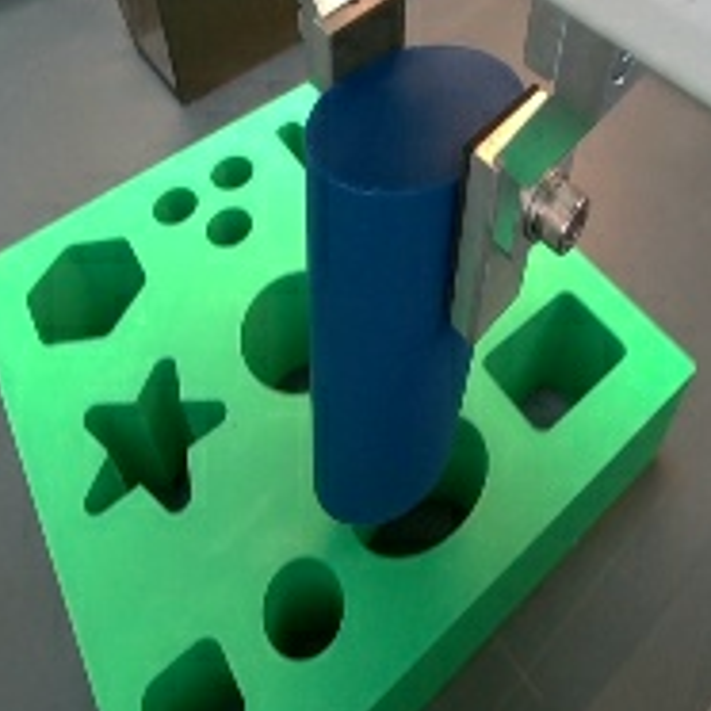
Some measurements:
Prompt: The board @ (131, 594): less than 10 in from camera?
Response: Yes.

Prompt: How far off is point (55, 284) from the board @ (131, 594) (inches)? Round it.
Response: 5

Prompt: Between point (55, 284) and point (116, 101), what's closest to the camera?
Response: point (55, 284)

Prompt: Compared with point (288, 269), is point (330, 143) farther from the camera?
Response: No.

Prompt: Give the depth of point (433, 124) relative to the camera. Give it in inches. Round it.
Response: 5

Prompt: Estimate, in the real 3D scene, the distance from point (116, 101) to point (147, 208). Give it in inches. Round it.
Response: 7

Prompt: From point (288, 269), how far is point (433, 124) (inches)? Round it.
Response: 6

